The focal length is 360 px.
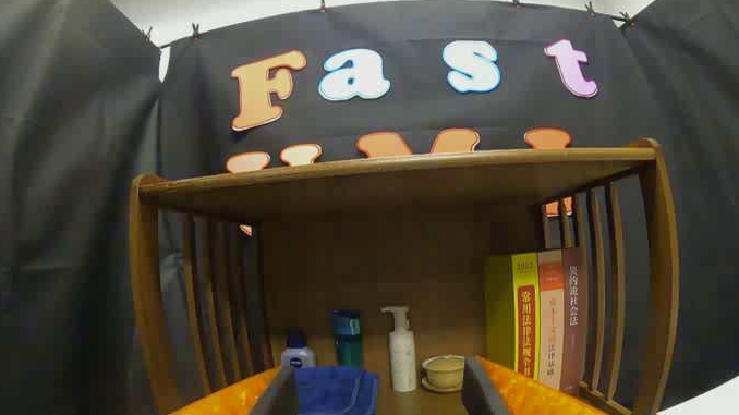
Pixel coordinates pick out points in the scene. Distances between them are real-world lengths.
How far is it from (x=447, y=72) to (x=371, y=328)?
1.06 m

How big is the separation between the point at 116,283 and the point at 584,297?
124.8cm

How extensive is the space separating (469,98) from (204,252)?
1.07 m

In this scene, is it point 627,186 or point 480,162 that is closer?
point 480,162

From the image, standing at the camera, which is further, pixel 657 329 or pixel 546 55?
pixel 546 55

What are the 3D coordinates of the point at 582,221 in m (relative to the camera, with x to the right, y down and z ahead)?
(0.365, 0.023, 0.536)

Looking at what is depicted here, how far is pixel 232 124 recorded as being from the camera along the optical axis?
1303 mm

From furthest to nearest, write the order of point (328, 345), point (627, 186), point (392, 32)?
point (392, 32) > point (627, 186) > point (328, 345)

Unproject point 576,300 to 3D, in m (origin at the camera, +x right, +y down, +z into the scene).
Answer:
(0.338, 0.169, 0.496)

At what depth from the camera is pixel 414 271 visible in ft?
2.27

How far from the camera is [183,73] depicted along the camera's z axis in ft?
4.55

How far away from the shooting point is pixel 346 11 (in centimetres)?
134.4

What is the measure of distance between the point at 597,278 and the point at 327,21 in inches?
57.86

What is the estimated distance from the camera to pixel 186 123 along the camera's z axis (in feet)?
4.37

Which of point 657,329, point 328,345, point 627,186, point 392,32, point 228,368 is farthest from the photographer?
point 392,32

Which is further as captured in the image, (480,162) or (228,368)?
(228,368)

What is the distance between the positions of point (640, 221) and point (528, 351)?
2.649 ft

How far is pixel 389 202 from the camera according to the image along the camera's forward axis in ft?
1.89

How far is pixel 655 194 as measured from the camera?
336 millimetres

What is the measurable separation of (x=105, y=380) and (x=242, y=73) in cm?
139.5

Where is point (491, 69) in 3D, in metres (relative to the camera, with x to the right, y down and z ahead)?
(0.456, -0.611, 1.213)

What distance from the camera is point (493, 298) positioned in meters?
0.62

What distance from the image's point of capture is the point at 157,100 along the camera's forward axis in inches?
53.81
